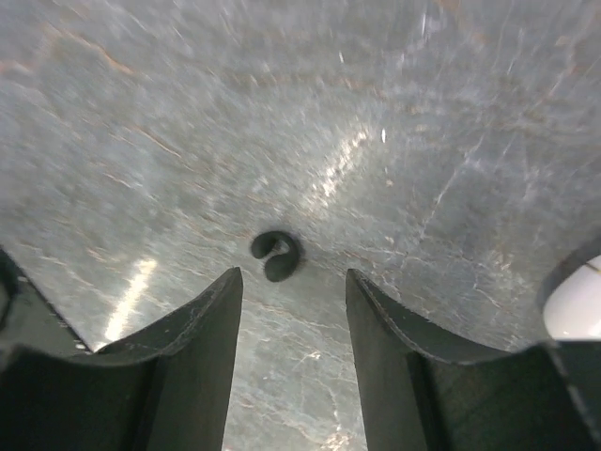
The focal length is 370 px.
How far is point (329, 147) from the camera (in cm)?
17.8
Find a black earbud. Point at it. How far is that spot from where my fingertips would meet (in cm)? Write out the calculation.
Where the fingertips would meet: pixel (294, 277), depth ≈ 14.9 cm
Black earbud: pixel (280, 267), depth ≈ 18.5 cm
Forward = object depth - fingertip depth = 18.5 - 14.9 = 3.6 cm
Right of the fingertips ≈ -0.7 cm
Down from the fingertips ≈ 0.0 cm
Straight-line distance = sqrt(forward^2 + right^2 + down^2) = sqrt(3.6^2 + (-0.7)^2 + 0.0^2) = 3.7 cm
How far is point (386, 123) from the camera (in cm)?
16.7
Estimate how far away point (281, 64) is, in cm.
18.4
